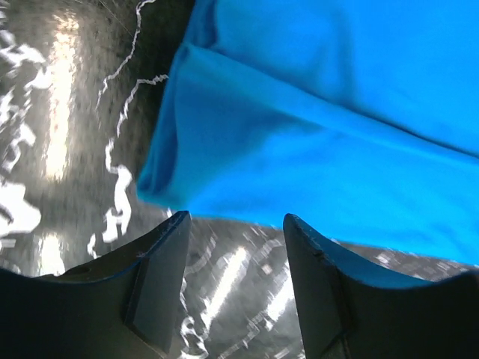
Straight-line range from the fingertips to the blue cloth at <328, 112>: 8 centimeters.
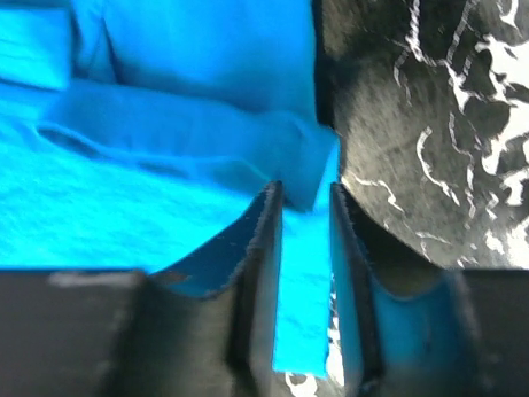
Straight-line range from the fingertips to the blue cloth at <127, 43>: 9 centimeters.
